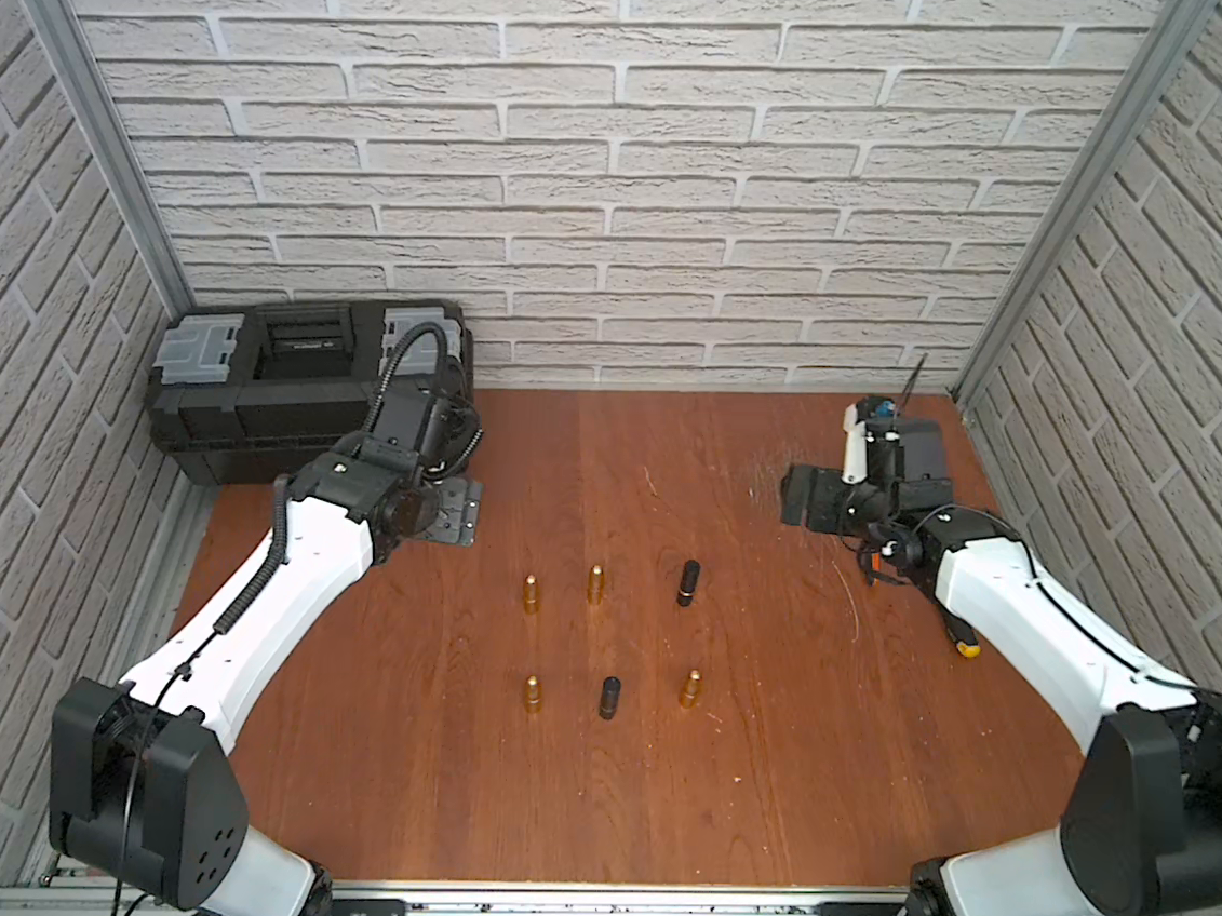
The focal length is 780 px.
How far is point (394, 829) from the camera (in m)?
0.829
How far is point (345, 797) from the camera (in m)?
0.847
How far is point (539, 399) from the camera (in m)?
1.243
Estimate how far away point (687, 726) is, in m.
0.901
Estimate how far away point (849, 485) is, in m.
0.797
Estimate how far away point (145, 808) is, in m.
0.423
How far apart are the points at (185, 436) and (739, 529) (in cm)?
74.1
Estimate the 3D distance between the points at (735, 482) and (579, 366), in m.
0.306
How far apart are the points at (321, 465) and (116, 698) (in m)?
0.216
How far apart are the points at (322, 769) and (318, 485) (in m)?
0.438
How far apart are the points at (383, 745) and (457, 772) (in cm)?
9.4
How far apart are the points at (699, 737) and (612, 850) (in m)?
0.168
